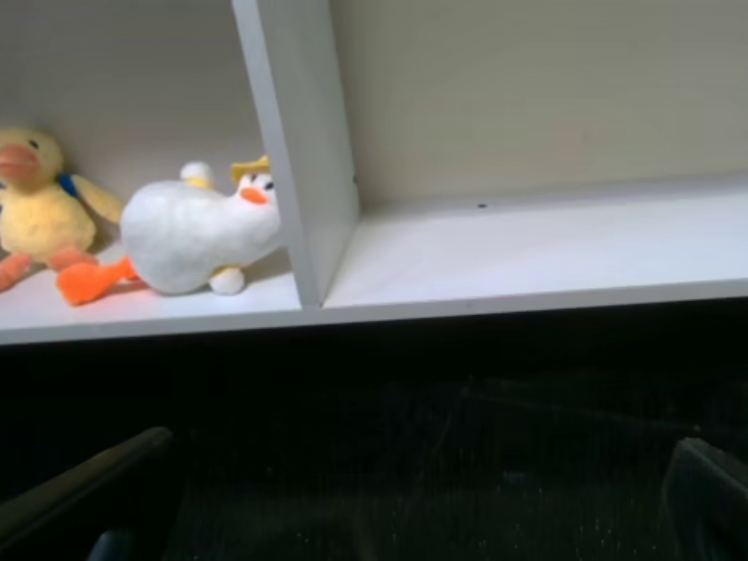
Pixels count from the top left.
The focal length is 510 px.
1. Along the direction of approach, how far does the white plush duck at pixel column 200, row 232 lie ahead of the tips? (in centimetres)
I'd say 23.0 cm.
2. Along the direction of approach, how far does the yellow plush duck at pixel column 33, row 208 lie ahead of the tips? (in centimetres)
I'd say 30.3 cm.
3. Where does the yellow plush duck at pixel column 33, row 208 sit laterally compared with the fingertips? (in centimetres)
Around 31.6 cm left.
4. Can you confirm the white plush duck at pixel column 200, row 232 lies to the right of the end effector?
No
